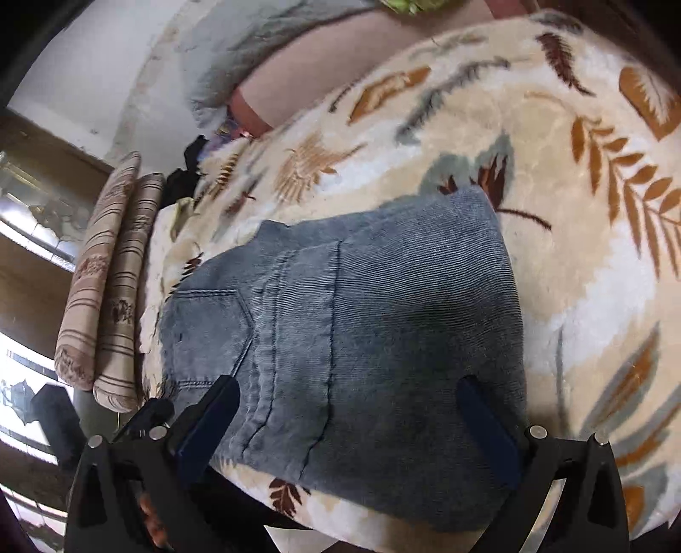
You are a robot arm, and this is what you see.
Operator: Depth estimate for the back pocket @ <209, 327>, please. [inches]
Robot: 9.9 inches
Operator: How far away from the viewer does the point at <430, 458> sit? [inches]
Robot: 4.1 inches
Operator: What's the range from the camera to the point at <562, 368>? [inches]
Robot: 3.5 inches
Operator: How far from the camera would you say the point at <234, 302> is? [inches]
Robot: 9.8 inches
Operator: Q: distance between the back pocket @ <209, 327> and the point at <234, 302>? [inches]
Robot: 1.7 inches
Operator: Tell me the distance from the viewpoint to the point at <196, 271>. [inches]
Robot: 10.7 inches
Operator: Distance of the point at <383, 494> from the lens? [inches]
Robot: 4.2 inches
Operator: How far apart are the point at <196, 271> and the point at <383, 494> in real space, point to point? [inches]
Robot: 11.4 inches
